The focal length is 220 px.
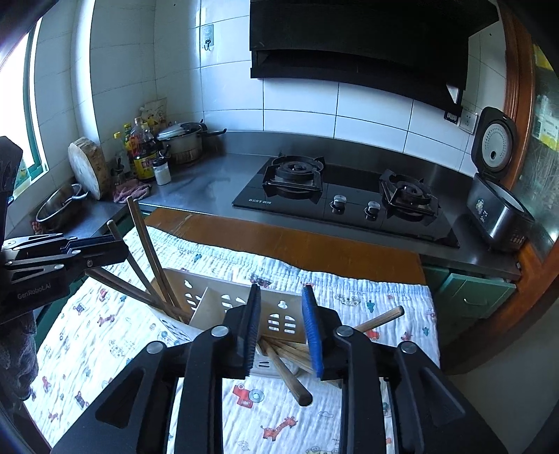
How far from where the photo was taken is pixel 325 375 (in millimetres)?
67

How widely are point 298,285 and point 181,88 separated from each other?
113.8cm

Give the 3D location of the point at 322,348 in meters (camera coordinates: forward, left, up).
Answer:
(0.076, -0.017, -0.044)

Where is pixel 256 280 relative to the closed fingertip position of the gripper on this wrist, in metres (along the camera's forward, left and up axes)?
(0.281, 0.043, -0.045)

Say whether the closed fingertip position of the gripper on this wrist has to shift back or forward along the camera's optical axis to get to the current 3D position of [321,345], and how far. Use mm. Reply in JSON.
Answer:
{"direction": "back", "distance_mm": 52}

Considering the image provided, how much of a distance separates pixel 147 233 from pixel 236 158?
825 mm

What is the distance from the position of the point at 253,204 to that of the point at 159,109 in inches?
34.66

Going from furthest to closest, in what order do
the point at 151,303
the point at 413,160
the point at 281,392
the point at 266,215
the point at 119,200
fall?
the point at 413,160, the point at 119,200, the point at 266,215, the point at 281,392, the point at 151,303

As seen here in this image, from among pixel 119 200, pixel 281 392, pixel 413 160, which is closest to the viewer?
pixel 281 392

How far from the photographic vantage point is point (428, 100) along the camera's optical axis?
567 millimetres

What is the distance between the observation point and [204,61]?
0.741m

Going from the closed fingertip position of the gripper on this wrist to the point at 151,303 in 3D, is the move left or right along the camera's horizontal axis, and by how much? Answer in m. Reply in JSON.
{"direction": "left", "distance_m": 0.144}

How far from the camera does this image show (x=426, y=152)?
2.489 feet

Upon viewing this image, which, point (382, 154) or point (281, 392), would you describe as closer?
point (281, 392)

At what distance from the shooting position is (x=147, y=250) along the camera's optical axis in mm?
219

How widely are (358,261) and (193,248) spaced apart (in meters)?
0.381

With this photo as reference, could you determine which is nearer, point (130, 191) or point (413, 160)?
point (130, 191)

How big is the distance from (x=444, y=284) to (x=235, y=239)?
0.640m

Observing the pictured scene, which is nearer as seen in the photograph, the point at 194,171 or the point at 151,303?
the point at 151,303

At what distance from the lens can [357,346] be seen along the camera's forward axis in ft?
0.230

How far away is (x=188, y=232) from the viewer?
529 millimetres

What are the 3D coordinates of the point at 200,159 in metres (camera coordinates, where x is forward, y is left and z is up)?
(0.973, 0.392, 0.393)

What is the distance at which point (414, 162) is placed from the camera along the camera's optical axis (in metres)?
0.795

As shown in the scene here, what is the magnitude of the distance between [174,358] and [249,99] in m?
1.043

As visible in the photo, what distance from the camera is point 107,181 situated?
2.168 ft

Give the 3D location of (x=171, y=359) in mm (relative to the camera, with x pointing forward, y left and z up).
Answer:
(67, 42, -47)

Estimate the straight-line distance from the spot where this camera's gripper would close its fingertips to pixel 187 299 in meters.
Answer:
0.201
